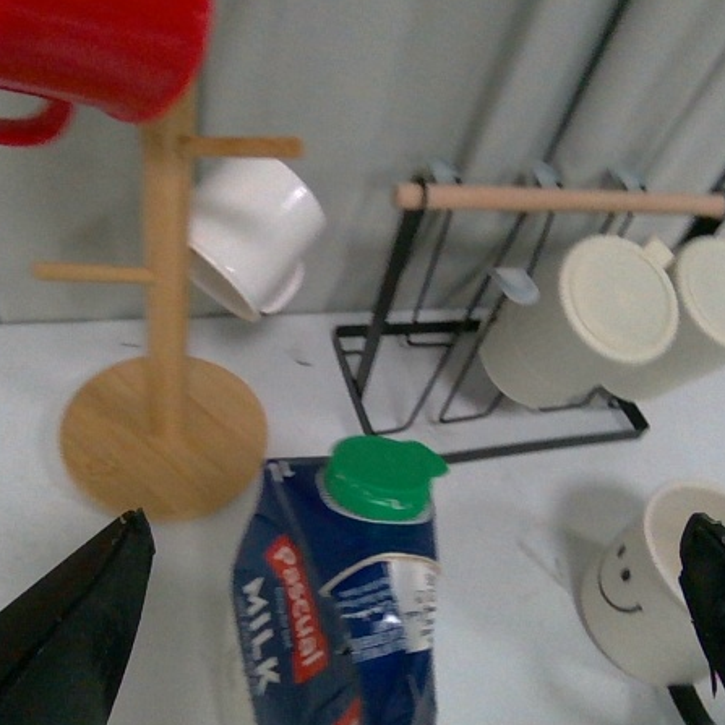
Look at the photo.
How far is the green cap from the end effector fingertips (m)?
0.077
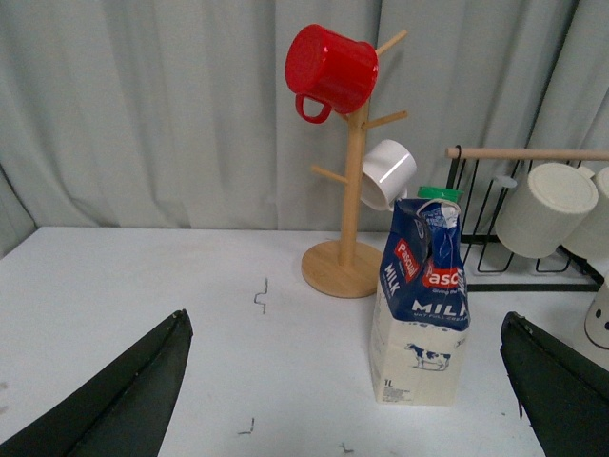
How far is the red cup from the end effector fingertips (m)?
0.302
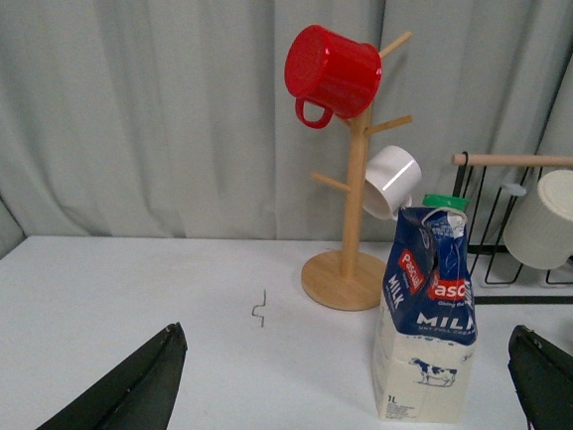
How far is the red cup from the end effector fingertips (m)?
0.303
